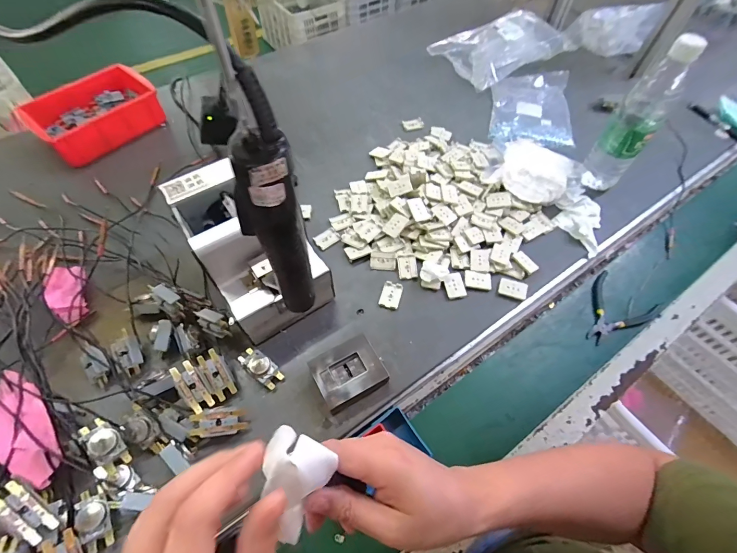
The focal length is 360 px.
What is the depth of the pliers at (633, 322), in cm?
54.1
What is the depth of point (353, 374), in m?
0.431
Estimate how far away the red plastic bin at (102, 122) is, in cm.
66.8
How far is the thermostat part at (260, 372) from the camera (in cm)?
44.8
